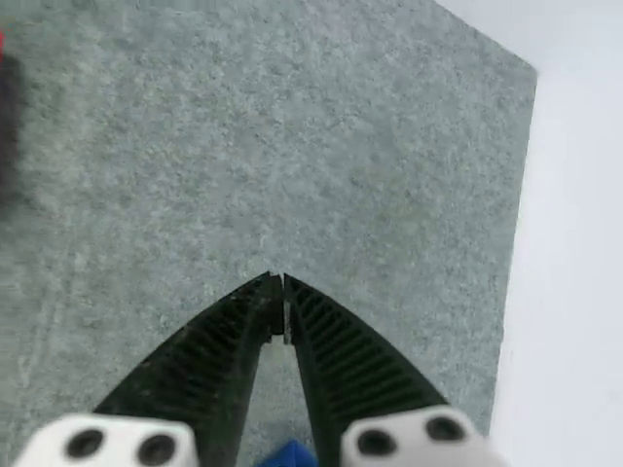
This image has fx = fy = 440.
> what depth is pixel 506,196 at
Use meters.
0.441 meters
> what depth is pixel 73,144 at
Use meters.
0.284 meters
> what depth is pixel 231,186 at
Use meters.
0.326 meters
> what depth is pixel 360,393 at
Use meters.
0.090 meters
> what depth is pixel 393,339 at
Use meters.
0.377 meters
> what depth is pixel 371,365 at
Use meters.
0.097 meters
